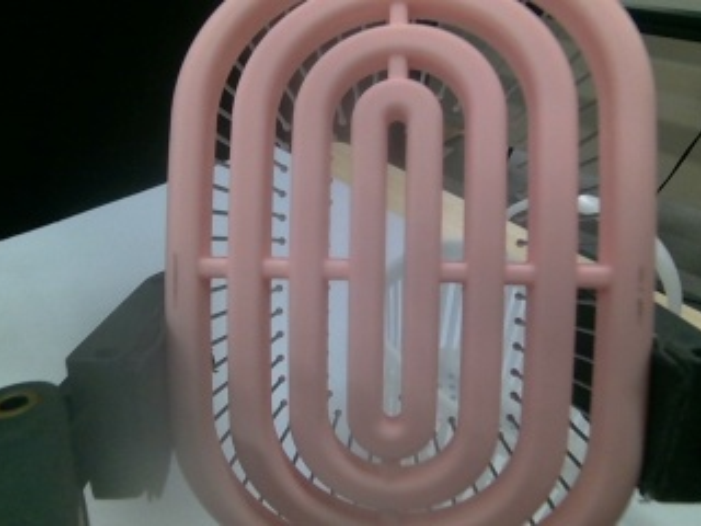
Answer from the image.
Between the surface at (316,461) and the surface at (3,329), the one that comes first in depth is the surface at (316,461).
